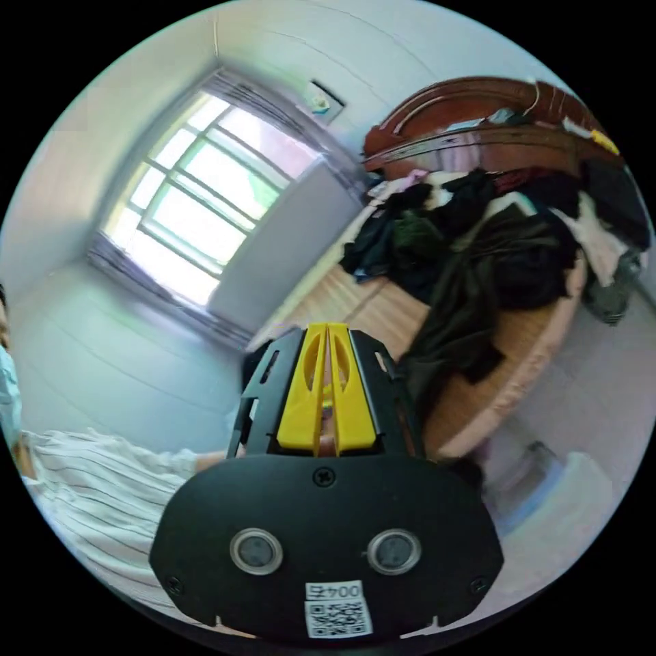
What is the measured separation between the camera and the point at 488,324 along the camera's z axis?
1.847 feet

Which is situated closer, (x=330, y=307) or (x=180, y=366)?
(x=330, y=307)

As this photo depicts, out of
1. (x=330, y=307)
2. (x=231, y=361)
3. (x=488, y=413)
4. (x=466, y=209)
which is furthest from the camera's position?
(x=231, y=361)

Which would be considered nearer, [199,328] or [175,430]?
[175,430]

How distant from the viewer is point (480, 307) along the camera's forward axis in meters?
0.57

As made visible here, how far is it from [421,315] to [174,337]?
9.739ft

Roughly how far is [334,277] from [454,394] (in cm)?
125.5

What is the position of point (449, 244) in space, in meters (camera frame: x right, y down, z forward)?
(0.583, -0.418, 0.730)

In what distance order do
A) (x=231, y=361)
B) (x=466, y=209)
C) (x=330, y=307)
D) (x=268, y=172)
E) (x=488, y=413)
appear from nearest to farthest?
(x=488, y=413)
(x=466, y=209)
(x=330, y=307)
(x=268, y=172)
(x=231, y=361)

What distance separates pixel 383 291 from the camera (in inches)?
41.78

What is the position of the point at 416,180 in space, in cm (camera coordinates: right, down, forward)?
(75.0, -125.2, 116.3)

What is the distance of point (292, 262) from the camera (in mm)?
2653

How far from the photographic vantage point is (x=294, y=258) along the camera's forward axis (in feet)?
8.62

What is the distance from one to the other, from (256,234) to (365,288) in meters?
1.98

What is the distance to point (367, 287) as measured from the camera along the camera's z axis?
1.19 m

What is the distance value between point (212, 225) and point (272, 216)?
0.90 metres

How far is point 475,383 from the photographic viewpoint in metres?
0.53

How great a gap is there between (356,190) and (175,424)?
362.7 centimetres

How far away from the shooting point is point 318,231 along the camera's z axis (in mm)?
2507

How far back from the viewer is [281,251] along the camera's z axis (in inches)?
99.76

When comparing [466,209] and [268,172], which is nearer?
[466,209]

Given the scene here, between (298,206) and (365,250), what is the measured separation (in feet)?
5.49

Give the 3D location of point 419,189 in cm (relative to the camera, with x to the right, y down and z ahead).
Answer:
(70.2, -106.7, 108.5)
